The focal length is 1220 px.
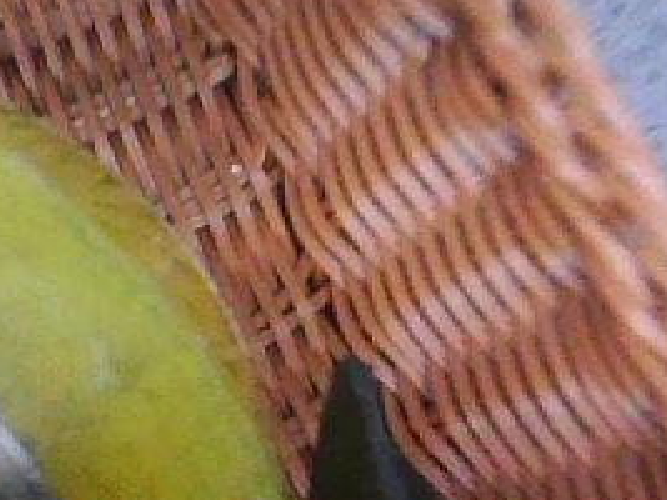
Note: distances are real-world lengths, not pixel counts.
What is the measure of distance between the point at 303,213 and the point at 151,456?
0.12 m

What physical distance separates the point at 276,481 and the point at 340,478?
21 millimetres

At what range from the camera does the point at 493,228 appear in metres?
0.18

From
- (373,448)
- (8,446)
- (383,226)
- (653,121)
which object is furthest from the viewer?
(653,121)

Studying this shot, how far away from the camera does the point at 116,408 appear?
0.09m

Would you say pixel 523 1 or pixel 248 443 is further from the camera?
pixel 523 1

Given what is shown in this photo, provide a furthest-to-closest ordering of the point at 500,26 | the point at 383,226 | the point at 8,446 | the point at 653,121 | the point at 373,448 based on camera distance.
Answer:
the point at 653,121 > the point at 383,226 > the point at 500,26 > the point at 373,448 > the point at 8,446

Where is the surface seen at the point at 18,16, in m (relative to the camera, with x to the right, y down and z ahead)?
(-0.057, -0.043, 0.220)

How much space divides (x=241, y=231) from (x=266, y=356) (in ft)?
0.07

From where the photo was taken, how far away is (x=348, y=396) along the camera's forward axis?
0.12 m

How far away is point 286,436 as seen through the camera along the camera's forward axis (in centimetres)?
21.1

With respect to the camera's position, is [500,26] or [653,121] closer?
[500,26]

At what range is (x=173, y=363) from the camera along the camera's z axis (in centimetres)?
9.3

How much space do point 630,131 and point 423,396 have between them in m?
0.06

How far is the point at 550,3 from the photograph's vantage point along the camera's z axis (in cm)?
17.2

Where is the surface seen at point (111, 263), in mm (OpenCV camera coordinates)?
(-17, 1, 92)

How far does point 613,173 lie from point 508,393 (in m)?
0.04

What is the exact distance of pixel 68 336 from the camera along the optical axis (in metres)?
0.09

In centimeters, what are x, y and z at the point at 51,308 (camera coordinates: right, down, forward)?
(-2.1, 0.4, 8.9)

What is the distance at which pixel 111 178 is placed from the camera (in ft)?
0.47

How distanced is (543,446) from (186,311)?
0.09 meters

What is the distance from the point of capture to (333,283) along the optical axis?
210 mm

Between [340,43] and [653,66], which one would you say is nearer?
[340,43]
